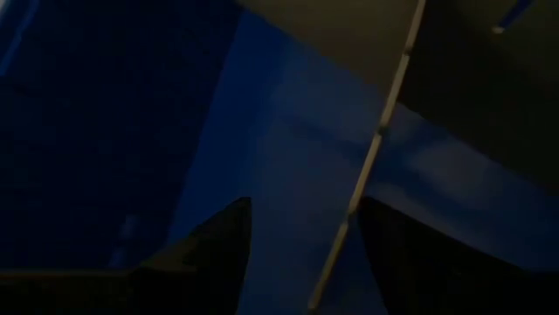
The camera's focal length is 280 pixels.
[request] Estimate depth: point 222,228.
[reply] 7.6cm
[request] Tell me if point 57,274 is farther away than point 381,217.
[reply] no
[request] How far from the camera would you say point 113,276 is?
[reply] 3.5cm
[request] How far away does point 108,291 sit from the point where this was shot?
[reply] 3.5cm
[request] Range to point 75,275?
[reply] 3.5cm
[request] Need depth of point 189,265 from the camera.
[reply] 5.7cm
[request] I need the actual distance from point 222,228 to point 57,274, not the on-screen one.
[reply] 4.3cm
[request] Length of the straight line joining point 75,275 and point 113,276?
[reply] 0.5cm
